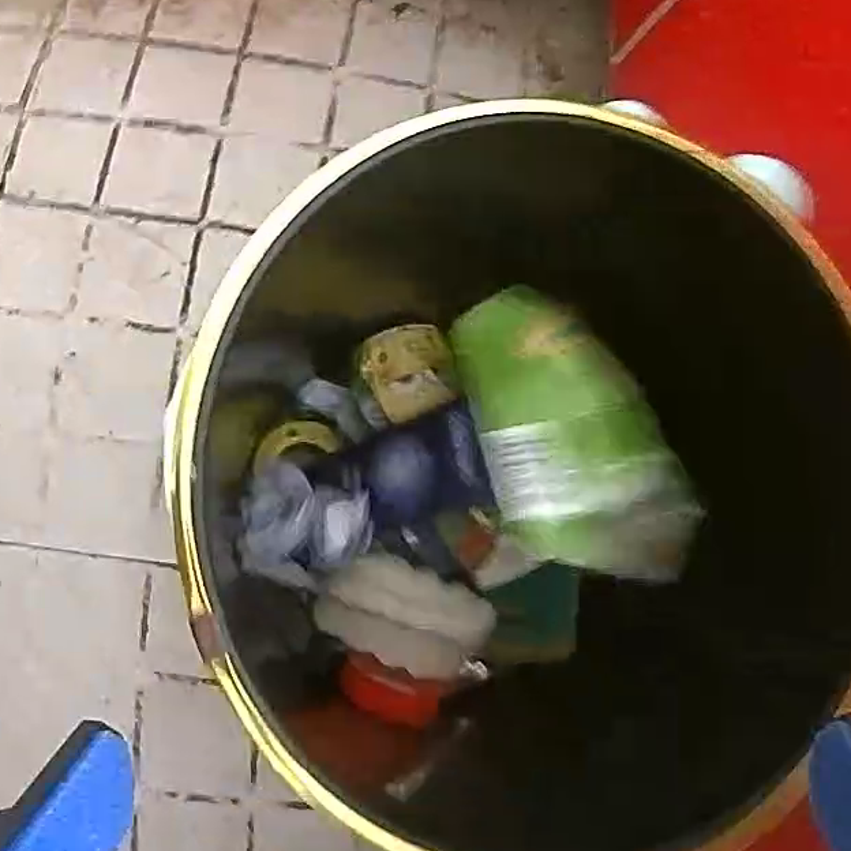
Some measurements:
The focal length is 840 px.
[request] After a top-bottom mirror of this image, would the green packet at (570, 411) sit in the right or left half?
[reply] right
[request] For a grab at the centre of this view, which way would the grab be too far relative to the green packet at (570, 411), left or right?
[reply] left
